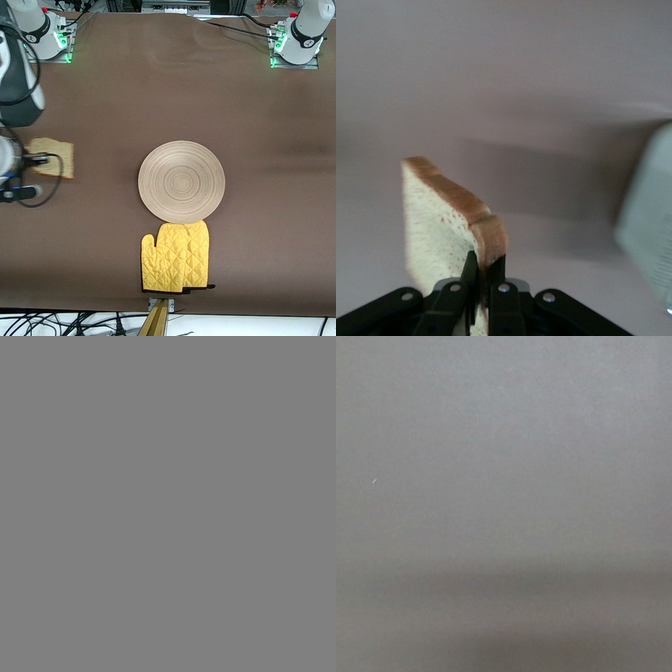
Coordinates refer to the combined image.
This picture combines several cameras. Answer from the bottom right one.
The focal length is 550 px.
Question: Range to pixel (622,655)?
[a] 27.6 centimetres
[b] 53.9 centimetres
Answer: b

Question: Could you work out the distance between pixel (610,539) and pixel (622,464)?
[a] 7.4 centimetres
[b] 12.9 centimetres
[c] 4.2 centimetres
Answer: a

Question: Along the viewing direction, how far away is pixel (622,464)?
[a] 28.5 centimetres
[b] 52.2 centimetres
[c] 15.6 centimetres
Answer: b

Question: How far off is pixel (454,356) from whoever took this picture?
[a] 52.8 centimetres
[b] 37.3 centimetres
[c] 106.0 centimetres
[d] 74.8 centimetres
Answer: a

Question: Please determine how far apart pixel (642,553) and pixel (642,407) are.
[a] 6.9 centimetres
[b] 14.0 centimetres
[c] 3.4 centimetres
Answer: b

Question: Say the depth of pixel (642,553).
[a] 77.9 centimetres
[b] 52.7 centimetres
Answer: b

